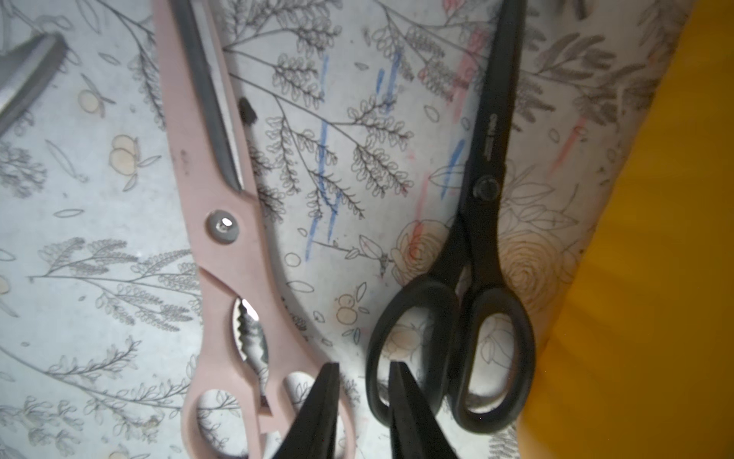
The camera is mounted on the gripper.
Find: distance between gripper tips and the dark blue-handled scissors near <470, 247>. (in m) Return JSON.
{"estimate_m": 0.061}

